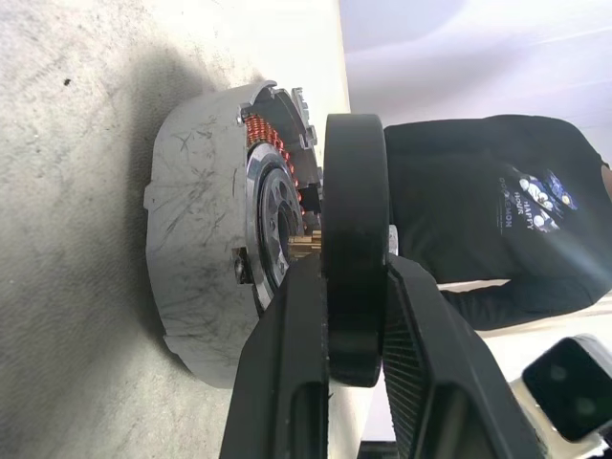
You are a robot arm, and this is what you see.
the spot at (208, 229) camera range (cm): 8.9
depth of the spot at (406, 239) (cm): 84.6
depth gap the spot at (581, 267) vs the spot at (257, 209) (cm): 64.8
the spot at (208, 229) to the spot at (107, 344) dist (cm): 3.5
